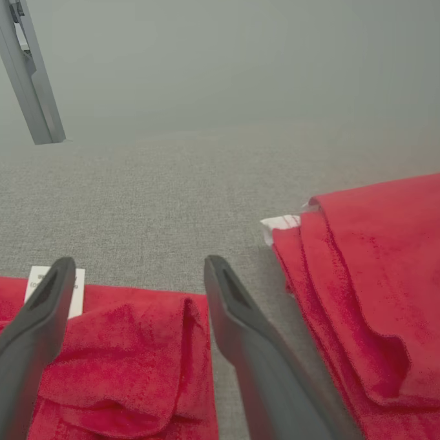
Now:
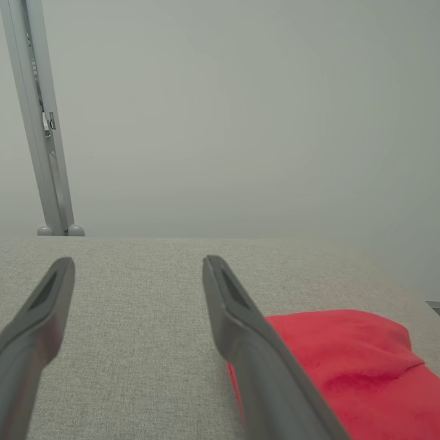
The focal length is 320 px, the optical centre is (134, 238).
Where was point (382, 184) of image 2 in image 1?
[435, 47]
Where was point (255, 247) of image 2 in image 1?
[287, 127]
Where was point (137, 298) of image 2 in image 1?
[142, 196]
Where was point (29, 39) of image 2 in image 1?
out of view
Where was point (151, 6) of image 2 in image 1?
out of view
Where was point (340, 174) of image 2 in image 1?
[383, 37]
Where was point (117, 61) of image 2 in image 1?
out of view
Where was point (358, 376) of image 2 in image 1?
out of view
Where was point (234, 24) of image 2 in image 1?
out of view
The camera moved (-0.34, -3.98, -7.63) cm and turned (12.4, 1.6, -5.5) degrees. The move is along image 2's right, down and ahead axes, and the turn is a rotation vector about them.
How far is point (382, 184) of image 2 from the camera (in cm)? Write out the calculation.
Same point in image 1: (435, 47)
Lens distortion: too large to triangulate
Depth by eye ≈ 63.3 cm
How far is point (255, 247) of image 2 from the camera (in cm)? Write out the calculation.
Same point in image 1: (287, 127)
Lens distortion: small
With the camera's turn undone = (287, 127) rotated by (-12.4, -1.6, 5.5) degrees = (276, 215)
Shift in y = 215 - 247 = -32 px
Pixels from centre = 215 - 238 = -23 px
Depth = (focal length × move down - pixels from centre × move ahead) / shift = (320 × (-3.98) - (-23) × (-7.63)) / (-32) = (-1273.6 - 175.49) / (-32) = -1449.09 / (-32) = 45.3 cm
